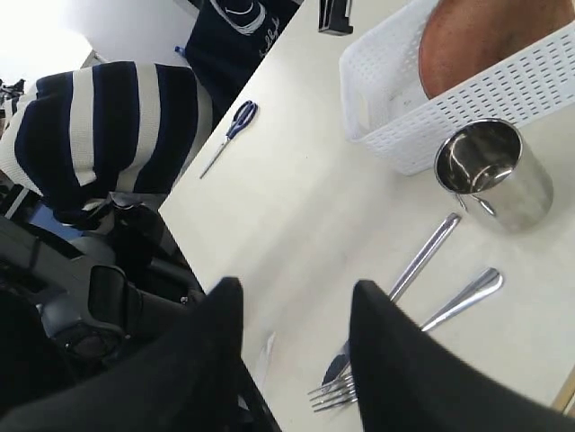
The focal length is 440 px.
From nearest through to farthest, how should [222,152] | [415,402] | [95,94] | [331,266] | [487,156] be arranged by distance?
[415,402] → [487,156] → [331,266] → [222,152] → [95,94]

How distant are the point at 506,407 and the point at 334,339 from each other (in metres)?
0.404

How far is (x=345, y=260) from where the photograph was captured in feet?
1.599

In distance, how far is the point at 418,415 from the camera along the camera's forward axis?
0.064 metres

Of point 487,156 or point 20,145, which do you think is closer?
point 487,156

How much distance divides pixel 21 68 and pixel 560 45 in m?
2.849

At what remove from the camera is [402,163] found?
461mm

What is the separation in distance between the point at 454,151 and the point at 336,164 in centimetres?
22.3

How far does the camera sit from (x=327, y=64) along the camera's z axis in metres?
0.706

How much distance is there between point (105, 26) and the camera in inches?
110.36

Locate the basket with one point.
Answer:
[386,118]

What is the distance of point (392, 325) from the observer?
0.091m

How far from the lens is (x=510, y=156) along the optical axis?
1.180 ft

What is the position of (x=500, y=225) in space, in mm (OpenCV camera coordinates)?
(178, 23, 371)

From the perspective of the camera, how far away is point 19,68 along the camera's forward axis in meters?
2.529

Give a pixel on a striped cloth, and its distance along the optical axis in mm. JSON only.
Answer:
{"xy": [109, 126], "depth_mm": 1151}

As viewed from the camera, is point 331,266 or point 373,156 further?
point 373,156

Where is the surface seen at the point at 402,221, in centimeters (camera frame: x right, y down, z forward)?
(11.9, 2.4, 45.9)

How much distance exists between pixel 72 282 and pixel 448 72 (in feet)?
1.495
